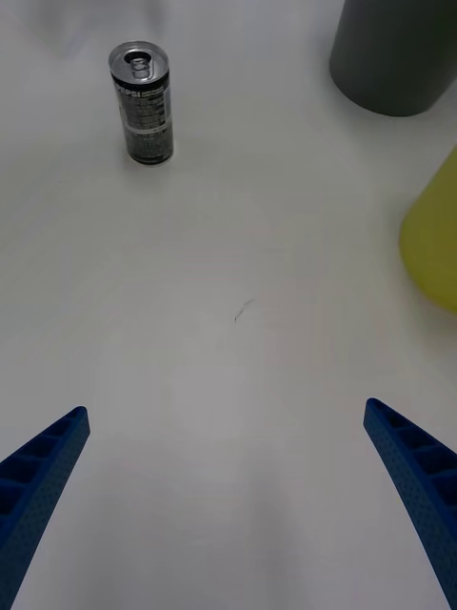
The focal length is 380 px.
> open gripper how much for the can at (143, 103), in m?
0.047 m
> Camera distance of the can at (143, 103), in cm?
32.8 cm
